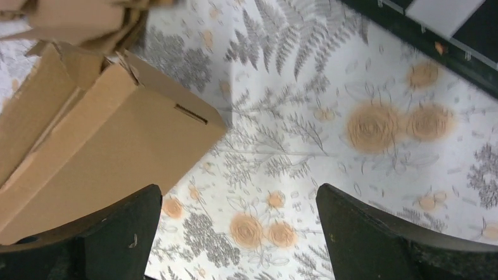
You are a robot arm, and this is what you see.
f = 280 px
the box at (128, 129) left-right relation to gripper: Left.
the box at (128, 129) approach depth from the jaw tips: 5.1 centimeters.
